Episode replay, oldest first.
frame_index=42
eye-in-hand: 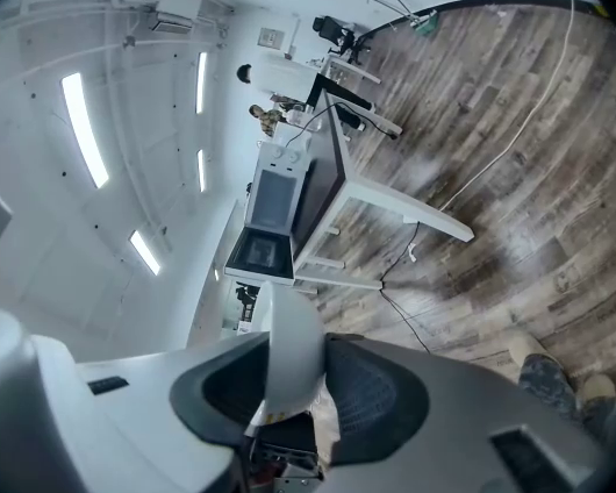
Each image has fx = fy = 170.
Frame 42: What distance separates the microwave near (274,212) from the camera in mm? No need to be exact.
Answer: 865 mm.
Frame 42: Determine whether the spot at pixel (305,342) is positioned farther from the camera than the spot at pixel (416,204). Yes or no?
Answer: No.
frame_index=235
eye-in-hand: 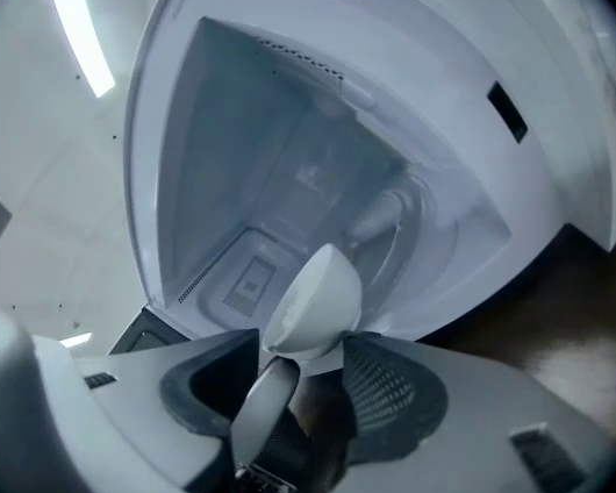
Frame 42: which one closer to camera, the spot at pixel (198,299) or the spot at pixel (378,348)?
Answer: The spot at pixel (378,348).
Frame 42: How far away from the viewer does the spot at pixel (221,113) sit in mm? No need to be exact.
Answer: 3426 mm.
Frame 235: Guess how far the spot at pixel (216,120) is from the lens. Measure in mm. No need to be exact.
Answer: 92 mm.
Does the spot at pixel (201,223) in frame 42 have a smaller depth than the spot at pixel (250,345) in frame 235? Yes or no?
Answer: No.
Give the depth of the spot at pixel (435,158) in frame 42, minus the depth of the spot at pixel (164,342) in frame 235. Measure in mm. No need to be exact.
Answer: 770 mm.
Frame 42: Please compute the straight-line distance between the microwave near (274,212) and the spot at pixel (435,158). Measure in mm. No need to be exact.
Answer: 1079 mm.
